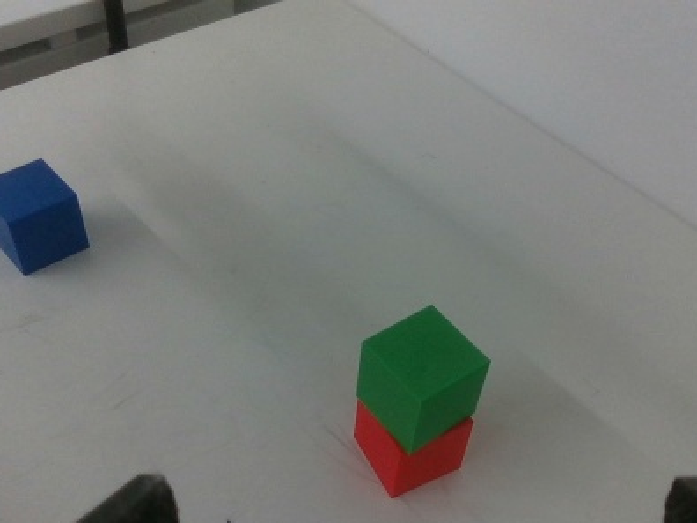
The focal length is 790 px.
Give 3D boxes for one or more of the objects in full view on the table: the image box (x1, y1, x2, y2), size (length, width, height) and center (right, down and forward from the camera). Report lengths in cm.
- red cube: [354, 401, 473, 497]; [6.7, 3.5, 4.4]; [3.3, 11.6, 46.0] cm

